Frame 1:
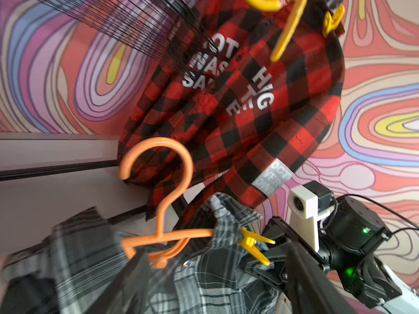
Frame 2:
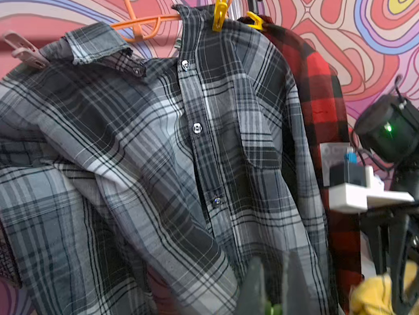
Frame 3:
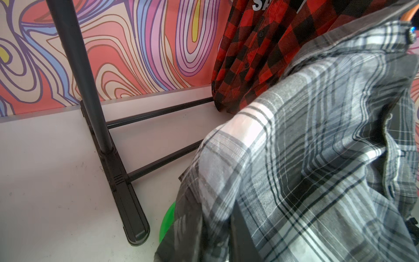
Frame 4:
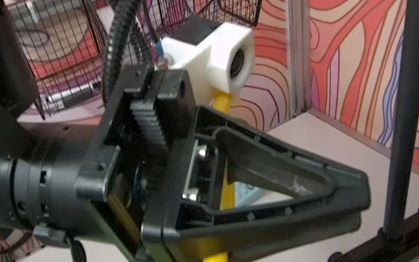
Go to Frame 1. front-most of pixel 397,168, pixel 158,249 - Pixel 158,249
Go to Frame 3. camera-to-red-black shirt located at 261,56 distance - 42.3 cm
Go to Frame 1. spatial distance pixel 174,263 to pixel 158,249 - 2.6 cm
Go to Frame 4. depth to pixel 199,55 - 20.9 cm
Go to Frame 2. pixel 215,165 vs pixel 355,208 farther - Pixel 215,165
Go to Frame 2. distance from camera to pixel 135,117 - 33.5 cm
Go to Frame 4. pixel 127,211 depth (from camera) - 14.3 cm
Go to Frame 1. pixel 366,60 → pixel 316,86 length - 43.9 cm
